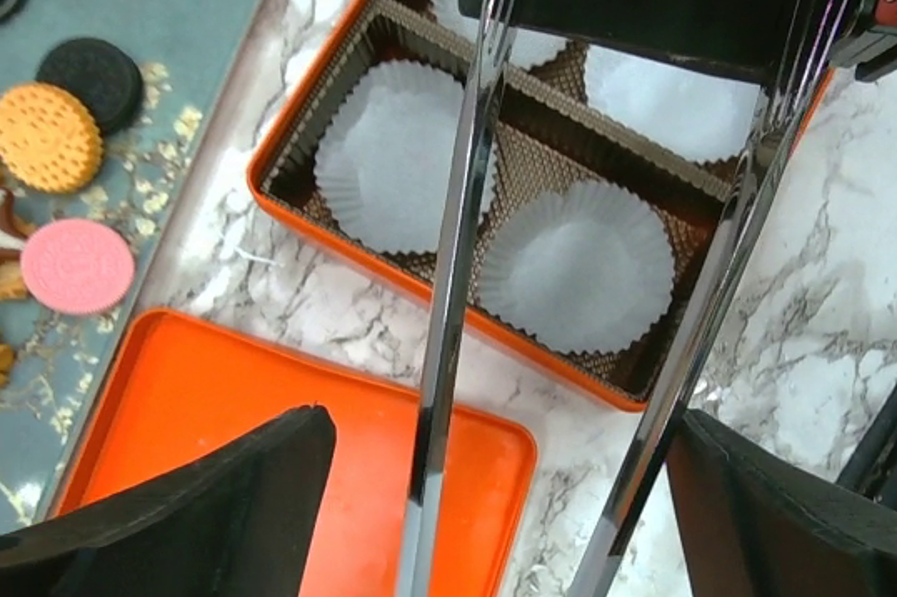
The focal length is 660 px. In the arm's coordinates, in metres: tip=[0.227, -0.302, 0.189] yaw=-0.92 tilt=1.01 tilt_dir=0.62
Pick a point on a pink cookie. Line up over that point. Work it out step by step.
Pink cookie: pixel (77, 265)
Where the gripper would land: (495, 429)
Gap right in the picture ≈ -0.193 m
Gap up in the picture ≈ 0.074 m
Picture right, in the arm's axes = (cos(yaw), sin(yaw)) = (cos(-0.92), sin(-0.92)) = (0.606, -0.796)
Picture up, in the arm's axes = (-sin(yaw), cos(yaw)) = (0.796, 0.606)
Move = gap right · picture right + gap up · picture up = -0.193 · (0.606, -0.796) + 0.074 · (0.796, 0.606) = (-0.058, 0.198) m
Goal = tip + move = (0.227, -0.302) + (-0.058, 0.198) = (0.169, -0.104) m
Length of the move = √((-0.058)² + 0.198²) = 0.206 m
Already lined up (within 0.02 m)? 0.206 ≥ 0.02, so no
